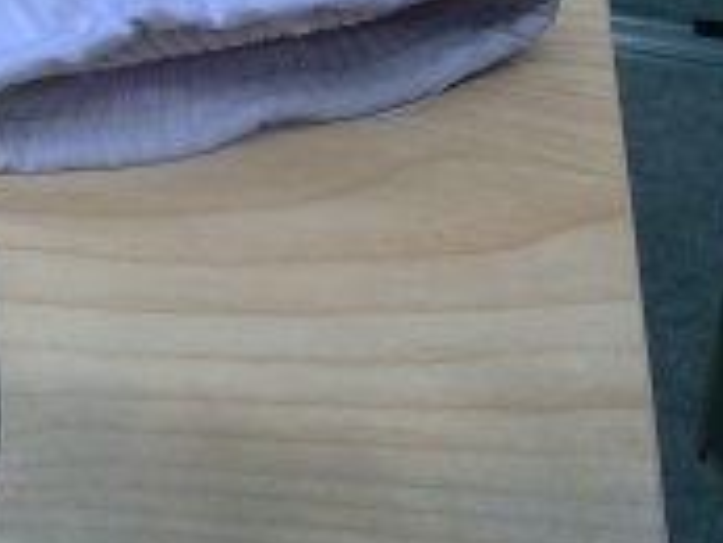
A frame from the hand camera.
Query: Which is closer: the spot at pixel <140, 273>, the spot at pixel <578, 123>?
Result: Between the spot at pixel <140, 273> and the spot at pixel <578, 123>, the one more in the foreground is the spot at pixel <140, 273>.
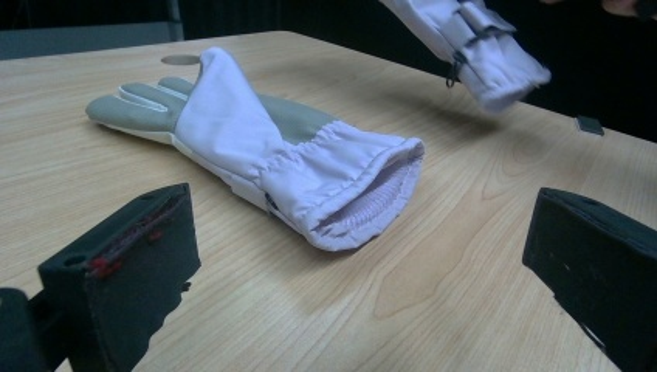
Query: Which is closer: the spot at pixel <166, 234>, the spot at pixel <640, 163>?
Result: Between the spot at pixel <166, 234> and the spot at pixel <640, 163>, the one more in the foreground is the spot at pixel <166, 234>.
